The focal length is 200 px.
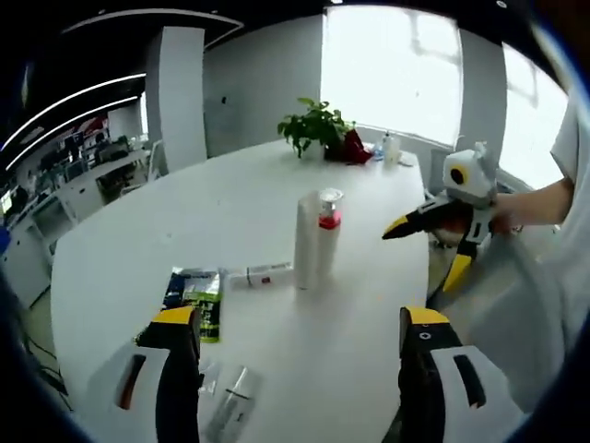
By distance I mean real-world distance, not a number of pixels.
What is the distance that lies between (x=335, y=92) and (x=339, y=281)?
8.048ft

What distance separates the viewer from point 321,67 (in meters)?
1.928

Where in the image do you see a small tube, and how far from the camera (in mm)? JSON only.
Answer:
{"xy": [265, 275], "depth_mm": 325}

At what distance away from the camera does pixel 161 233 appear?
0.448 meters

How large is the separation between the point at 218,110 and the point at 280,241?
11.385 ft

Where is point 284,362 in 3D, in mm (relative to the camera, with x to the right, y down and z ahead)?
(-20, 193, 217)

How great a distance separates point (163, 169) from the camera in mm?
2230

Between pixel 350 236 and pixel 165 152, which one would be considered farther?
pixel 165 152

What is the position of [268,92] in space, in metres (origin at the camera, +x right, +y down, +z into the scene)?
(-0.440, -1.872, 2.392)

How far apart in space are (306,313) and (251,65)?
3.299 m

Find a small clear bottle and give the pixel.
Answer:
(234, 401)

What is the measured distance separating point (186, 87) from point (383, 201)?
288.4 centimetres

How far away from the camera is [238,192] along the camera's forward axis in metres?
0.665

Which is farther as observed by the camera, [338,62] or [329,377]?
[338,62]

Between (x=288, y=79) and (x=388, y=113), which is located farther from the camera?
(x=288, y=79)

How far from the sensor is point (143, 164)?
7.501ft

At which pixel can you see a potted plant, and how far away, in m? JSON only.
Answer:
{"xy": [316, 125], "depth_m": 0.892}

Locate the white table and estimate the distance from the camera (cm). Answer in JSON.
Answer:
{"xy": [166, 217], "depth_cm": 51.7}

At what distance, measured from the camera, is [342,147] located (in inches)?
40.86

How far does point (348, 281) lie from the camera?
13.66 inches

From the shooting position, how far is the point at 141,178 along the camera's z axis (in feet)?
7.074
